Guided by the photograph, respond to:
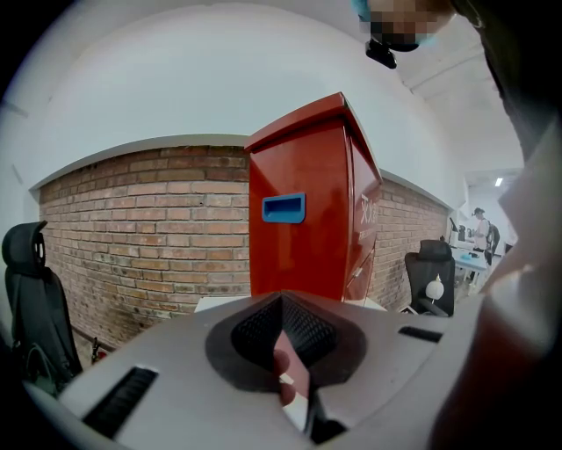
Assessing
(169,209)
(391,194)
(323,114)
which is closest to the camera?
(323,114)

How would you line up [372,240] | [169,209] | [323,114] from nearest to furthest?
[323,114] < [372,240] < [169,209]

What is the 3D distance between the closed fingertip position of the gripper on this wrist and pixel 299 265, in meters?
0.06

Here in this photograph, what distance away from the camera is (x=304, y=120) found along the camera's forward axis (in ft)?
0.44

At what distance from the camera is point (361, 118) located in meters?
0.54

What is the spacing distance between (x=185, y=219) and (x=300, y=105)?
0.70 m

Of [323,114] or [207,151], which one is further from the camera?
[207,151]

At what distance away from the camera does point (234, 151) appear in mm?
538

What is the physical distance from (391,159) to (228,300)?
1.20 meters

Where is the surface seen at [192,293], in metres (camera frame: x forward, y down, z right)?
(0.538, 0.331, -0.424)

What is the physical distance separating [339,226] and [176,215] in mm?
637

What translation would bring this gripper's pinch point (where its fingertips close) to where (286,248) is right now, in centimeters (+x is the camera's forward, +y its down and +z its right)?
(7.2, -2.2, 0.2)

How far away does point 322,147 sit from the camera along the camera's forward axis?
13.5 centimetres

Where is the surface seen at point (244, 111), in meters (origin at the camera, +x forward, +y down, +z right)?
(0.402, -0.434, -0.133)

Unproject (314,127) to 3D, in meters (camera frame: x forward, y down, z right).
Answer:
(0.139, -0.120, 0.043)

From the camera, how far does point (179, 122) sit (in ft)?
1.13

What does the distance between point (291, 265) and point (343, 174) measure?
0.430 feet

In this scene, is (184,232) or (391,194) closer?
(184,232)

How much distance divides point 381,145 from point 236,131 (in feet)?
2.56

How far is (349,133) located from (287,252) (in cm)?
17.0

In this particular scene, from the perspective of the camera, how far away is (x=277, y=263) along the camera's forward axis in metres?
0.20

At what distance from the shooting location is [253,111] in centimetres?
41.0

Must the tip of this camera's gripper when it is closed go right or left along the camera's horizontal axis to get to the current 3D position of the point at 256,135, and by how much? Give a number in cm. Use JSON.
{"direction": "left", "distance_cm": 4.7}

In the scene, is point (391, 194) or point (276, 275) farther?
point (391, 194)

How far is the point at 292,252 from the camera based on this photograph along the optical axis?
17.4cm

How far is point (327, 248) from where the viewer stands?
14.0 cm

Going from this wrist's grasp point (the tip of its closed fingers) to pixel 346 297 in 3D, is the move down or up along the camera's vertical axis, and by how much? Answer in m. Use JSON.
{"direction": "down", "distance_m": 0.036}
